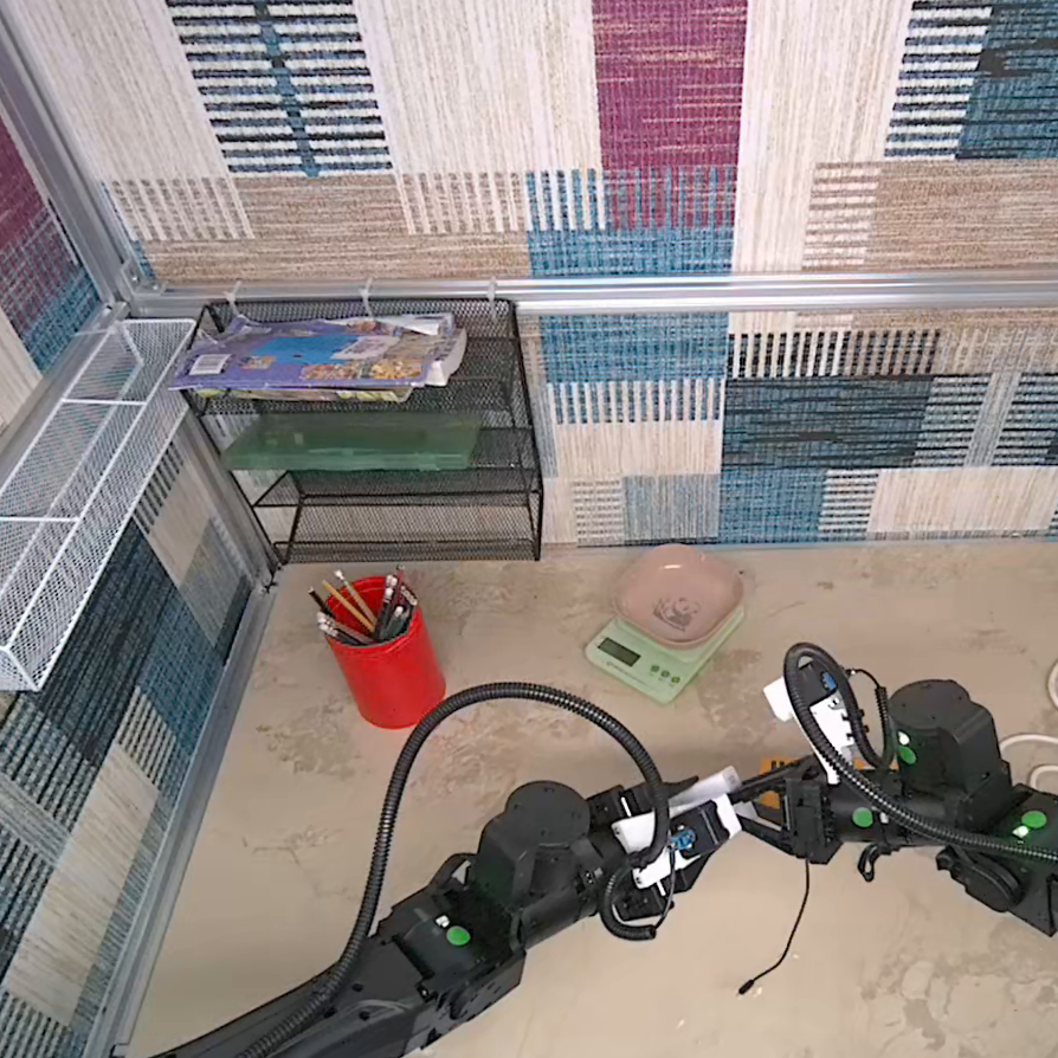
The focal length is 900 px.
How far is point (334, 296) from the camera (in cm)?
93.1
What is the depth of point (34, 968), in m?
0.81
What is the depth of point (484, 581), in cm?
120.2
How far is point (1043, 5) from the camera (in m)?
0.77
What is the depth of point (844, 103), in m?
0.83
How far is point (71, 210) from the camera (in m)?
0.86
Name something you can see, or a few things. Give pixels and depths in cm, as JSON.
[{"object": "pink panda bowl", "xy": [677, 594], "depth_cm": 112.4}, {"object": "green electronic scale", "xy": [660, 673], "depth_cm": 107.9}, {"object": "colourful book", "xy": [346, 359], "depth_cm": 83.0}, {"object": "pens in cup", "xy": [359, 608], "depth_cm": 99.7}, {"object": "red pen holder cup", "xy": [376, 632], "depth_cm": 100.2}, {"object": "black mesh shelf rack", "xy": [391, 427], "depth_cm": 104.9}]
